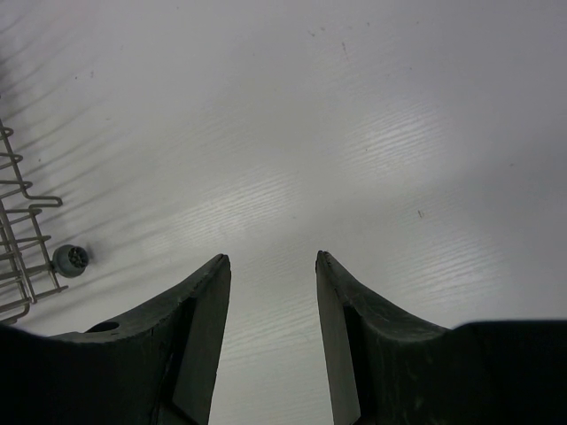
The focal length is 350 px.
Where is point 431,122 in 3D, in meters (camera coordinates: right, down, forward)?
(0.129, -0.082, 0.307)

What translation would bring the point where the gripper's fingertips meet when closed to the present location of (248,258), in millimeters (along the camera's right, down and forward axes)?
(-32, 24, 205)

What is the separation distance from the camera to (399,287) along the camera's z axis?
32.6 centimetres

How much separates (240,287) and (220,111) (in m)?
0.179

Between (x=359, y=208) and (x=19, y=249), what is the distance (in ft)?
1.264

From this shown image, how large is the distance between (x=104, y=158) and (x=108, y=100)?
62mm

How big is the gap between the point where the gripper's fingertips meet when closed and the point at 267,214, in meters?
0.198

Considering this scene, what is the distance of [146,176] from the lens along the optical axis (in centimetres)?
37.0

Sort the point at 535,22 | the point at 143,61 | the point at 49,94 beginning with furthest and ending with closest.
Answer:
the point at 49,94 → the point at 143,61 → the point at 535,22

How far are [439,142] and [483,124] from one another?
0.038 metres

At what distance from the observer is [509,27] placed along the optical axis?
0.289 metres

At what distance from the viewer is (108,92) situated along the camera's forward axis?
370 mm

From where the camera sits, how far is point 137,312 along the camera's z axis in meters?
0.086

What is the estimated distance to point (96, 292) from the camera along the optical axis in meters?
0.397

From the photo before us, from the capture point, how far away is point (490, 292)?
0.310 m

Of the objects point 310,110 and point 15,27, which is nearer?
point 310,110

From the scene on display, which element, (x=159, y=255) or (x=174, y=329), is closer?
(x=174, y=329)

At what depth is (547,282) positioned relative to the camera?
0.983ft

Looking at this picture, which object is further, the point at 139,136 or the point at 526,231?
the point at 139,136

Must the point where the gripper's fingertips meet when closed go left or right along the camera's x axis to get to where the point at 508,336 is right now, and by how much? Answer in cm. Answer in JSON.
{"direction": "right", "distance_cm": 2.7}

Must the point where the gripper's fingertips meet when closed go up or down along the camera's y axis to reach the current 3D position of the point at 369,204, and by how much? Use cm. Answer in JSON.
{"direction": "up", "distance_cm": 2.8}

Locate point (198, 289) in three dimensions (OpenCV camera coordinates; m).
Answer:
(-0.025, 0.021, 0.100)

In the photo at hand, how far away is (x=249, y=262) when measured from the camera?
35.5 centimetres

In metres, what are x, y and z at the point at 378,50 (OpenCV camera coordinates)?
(0.084, -0.148, 0.311)

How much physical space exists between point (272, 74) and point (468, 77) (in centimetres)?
17.4

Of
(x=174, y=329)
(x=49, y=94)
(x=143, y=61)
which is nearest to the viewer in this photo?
(x=174, y=329)

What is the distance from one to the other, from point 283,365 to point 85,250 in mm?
254
